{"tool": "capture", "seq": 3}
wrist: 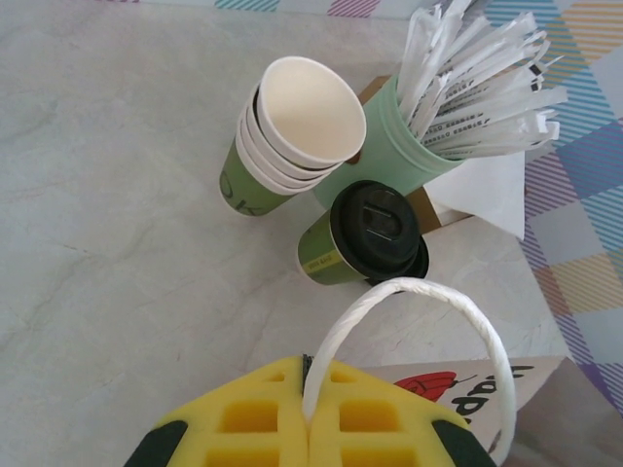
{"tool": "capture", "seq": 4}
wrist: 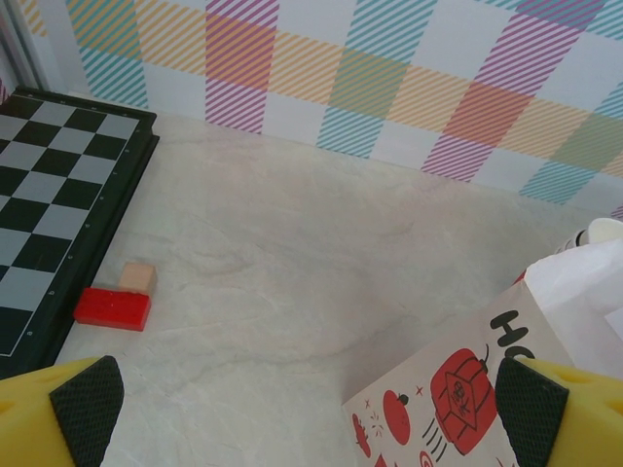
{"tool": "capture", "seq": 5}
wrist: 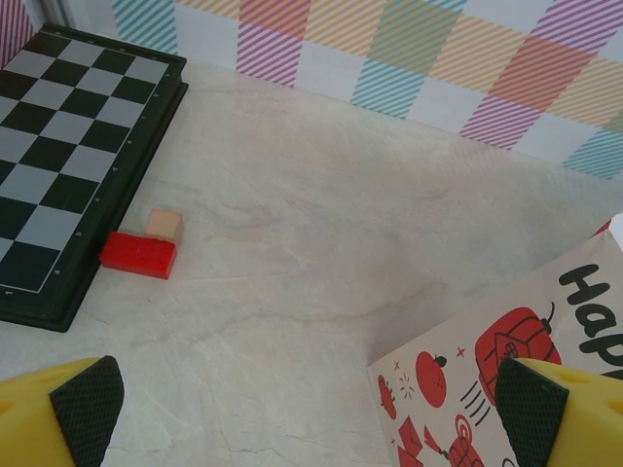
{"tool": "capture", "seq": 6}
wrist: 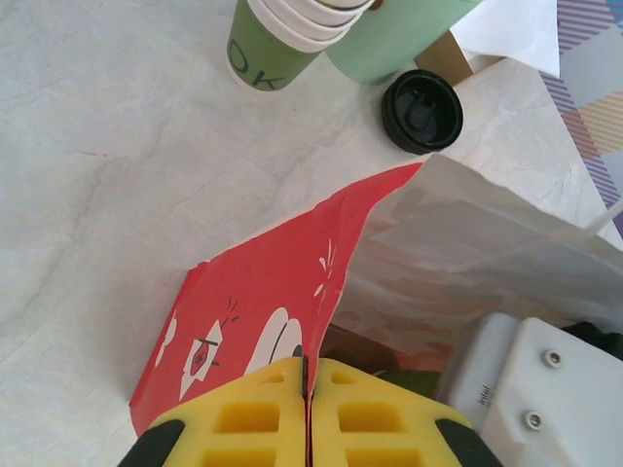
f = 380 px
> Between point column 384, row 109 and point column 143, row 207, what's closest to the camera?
point column 143, row 207
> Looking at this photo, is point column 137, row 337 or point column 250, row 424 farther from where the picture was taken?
point column 137, row 337
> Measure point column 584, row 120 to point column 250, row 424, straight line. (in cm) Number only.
74.9
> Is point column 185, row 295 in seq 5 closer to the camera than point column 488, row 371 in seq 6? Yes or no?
No.
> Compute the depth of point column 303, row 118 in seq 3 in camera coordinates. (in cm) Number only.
32.3
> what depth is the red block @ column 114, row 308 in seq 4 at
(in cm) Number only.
37.3
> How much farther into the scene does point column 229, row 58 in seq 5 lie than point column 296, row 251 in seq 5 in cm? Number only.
12.2
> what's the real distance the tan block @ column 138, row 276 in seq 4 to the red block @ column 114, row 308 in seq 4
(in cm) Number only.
3.8
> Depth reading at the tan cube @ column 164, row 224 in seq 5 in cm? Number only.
37.7
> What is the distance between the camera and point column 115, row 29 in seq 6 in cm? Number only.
31.2
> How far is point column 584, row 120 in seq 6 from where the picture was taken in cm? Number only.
61.6
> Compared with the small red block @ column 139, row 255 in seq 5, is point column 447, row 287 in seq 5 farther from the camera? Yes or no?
Yes.
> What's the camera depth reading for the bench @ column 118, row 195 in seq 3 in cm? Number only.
34.8
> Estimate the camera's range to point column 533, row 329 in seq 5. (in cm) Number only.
18.3
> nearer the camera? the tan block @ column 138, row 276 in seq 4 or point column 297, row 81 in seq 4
tan block @ column 138, row 276 in seq 4
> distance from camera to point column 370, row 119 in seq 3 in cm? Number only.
35.4
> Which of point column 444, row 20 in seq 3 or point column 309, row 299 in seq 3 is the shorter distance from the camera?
point column 444, row 20 in seq 3
